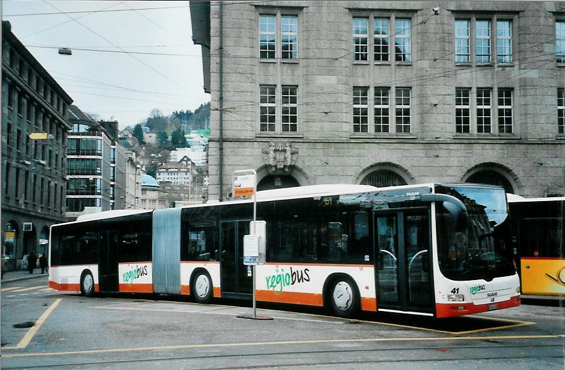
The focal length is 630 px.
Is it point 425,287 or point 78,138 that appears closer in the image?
point 425,287

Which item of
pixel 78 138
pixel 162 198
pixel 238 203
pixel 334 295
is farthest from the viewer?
pixel 78 138

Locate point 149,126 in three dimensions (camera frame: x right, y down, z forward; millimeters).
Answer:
(-4995, -2179, 23734)

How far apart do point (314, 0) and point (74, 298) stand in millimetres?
17354

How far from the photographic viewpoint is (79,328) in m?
13.5

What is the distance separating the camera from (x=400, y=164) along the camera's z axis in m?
29.8

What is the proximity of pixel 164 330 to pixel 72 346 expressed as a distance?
224 cm

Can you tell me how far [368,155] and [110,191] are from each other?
2021 cm

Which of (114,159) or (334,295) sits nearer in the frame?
(334,295)

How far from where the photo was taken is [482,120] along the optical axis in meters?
30.5

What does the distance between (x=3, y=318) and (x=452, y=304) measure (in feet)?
35.9

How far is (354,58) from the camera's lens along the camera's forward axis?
3042cm

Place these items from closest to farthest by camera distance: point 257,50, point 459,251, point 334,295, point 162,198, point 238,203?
point 459,251, point 334,295, point 238,203, point 162,198, point 257,50

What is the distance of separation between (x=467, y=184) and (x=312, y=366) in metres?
6.26

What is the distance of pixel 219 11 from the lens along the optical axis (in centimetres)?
2984

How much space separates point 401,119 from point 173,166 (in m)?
11.1

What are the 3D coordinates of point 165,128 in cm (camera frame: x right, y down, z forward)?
(-460, -222, 2500)

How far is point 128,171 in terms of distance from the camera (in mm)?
32344

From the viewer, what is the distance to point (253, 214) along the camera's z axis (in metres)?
16.3

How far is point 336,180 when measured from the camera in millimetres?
29547

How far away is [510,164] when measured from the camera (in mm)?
29641

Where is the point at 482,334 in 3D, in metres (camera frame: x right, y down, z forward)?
(3.79, 2.83, 12.00)

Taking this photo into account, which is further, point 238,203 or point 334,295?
point 238,203
